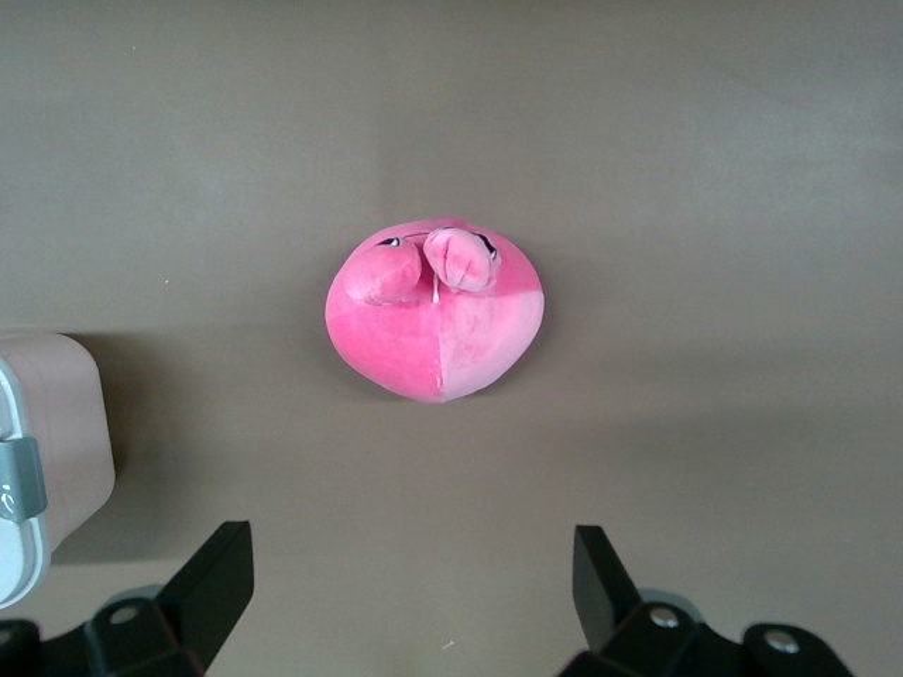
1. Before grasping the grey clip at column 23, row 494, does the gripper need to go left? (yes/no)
yes
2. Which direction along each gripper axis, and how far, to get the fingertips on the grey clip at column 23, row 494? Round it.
left: 32 cm, then down: 9 cm, then forward: 25 cm
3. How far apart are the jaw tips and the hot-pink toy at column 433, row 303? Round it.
~25 cm
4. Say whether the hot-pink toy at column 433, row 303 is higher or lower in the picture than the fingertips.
higher
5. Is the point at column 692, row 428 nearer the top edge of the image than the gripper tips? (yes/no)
yes
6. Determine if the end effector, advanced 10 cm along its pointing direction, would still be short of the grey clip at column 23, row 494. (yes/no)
yes
